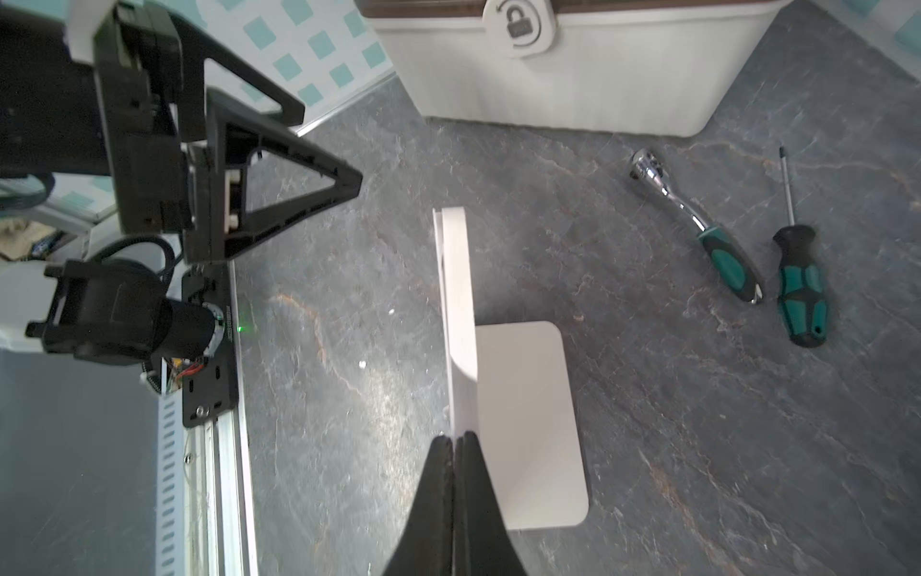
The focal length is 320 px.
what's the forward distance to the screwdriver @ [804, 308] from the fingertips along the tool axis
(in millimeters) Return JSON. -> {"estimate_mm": 141}
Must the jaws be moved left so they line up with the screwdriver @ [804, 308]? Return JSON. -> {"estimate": false}
